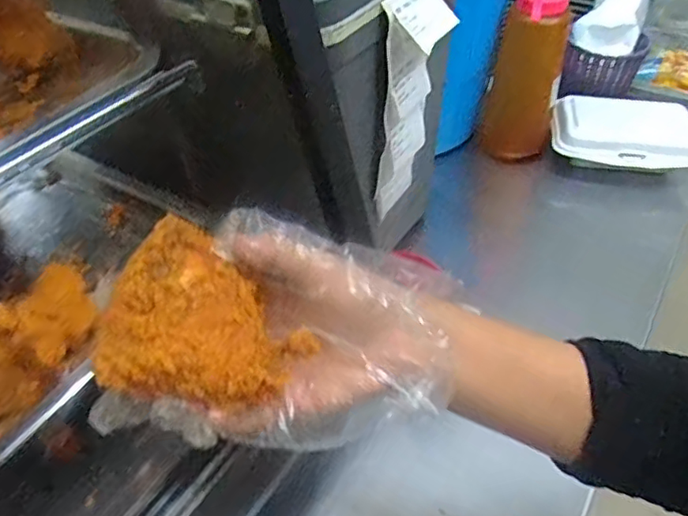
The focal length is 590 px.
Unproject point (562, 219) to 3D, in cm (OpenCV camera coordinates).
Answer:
(32.4, -5.7, 87.1)

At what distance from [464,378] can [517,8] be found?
534 millimetres

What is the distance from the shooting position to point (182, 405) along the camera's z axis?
0.916ft

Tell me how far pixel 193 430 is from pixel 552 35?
0.62 m

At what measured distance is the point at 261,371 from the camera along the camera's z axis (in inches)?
11.01

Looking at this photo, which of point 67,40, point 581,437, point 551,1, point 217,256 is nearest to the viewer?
point 217,256

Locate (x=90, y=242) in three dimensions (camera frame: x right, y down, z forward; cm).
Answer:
(-20.2, -1.2, 47.2)

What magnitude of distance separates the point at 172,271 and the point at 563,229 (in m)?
0.74

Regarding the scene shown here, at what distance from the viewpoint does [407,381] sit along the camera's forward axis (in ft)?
0.97

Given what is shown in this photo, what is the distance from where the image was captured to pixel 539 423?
317mm

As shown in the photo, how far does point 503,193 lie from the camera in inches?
33.72

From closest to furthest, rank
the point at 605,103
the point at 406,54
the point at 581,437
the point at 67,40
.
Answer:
the point at 581,437 → the point at 67,40 → the point at 406,54 → the point at 605,103

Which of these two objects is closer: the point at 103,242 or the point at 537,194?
the point at 103,242

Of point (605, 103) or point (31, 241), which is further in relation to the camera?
point (605, 103)

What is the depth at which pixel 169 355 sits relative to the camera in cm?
26.6

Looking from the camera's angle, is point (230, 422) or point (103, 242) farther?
point (103, 242)

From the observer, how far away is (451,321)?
1.033ft

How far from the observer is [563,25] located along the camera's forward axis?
699 millimetres

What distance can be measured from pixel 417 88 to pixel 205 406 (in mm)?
344

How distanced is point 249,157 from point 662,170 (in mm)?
587

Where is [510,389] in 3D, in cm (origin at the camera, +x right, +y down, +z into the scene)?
(8.9, 7.1, 31.2)

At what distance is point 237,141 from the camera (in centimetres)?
46.7

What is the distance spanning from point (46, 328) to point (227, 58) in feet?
0.73
